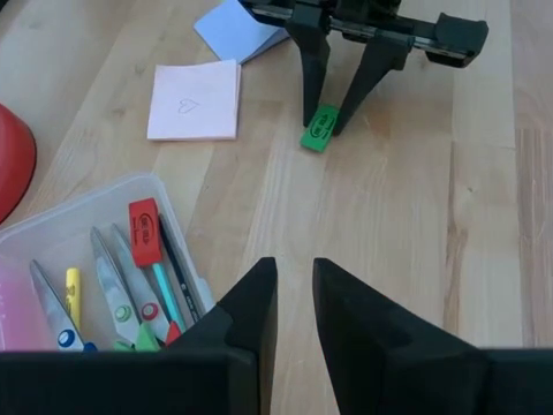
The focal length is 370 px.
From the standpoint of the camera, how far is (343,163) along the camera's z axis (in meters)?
0.30

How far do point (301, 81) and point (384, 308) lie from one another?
0.29 meters

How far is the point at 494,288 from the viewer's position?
25.0 centimetres

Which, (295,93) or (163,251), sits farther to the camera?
(295,93)

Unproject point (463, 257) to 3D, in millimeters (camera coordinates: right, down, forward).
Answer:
(129, 35, 260)

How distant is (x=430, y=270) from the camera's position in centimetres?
25.8

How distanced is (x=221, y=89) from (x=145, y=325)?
202 millimetres

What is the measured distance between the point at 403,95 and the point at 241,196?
0.538 ft

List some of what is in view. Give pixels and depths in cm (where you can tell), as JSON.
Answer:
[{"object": "red eraser", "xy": [145, 225], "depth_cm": 26.6}, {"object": "clear plastic box", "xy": [6, 249]}]

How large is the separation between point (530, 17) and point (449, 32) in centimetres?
15.5

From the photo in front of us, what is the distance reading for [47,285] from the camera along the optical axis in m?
0.26

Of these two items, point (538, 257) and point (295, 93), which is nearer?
point (538, 257)

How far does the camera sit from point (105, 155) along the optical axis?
31.8 centimetres

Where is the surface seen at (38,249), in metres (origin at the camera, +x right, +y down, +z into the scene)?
(-0.179, 0.032, 0.272)

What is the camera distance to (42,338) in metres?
0.24

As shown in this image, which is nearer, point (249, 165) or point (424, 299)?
point (424, 299)

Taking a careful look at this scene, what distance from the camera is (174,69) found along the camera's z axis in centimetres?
33.5

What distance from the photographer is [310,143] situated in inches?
11.88
